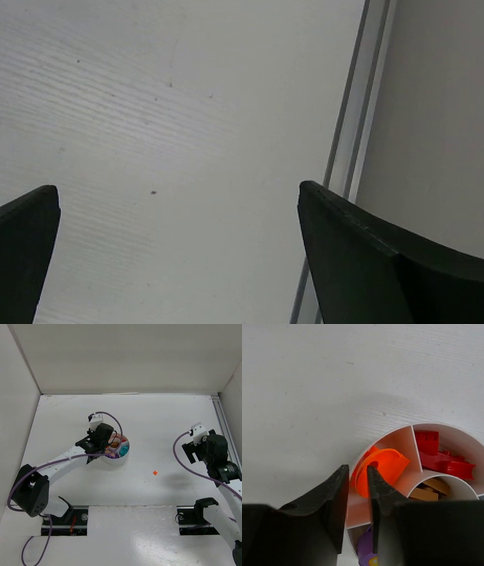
### How far must the arm move sideways so the gripper is aligned with the rail at (359, 146)?
right by 18.3 centimeters

### If the end effector travels 26 centimeters straight along where it's pointed, does it stop short of the rail at (359, 146)? Yes or no?
no

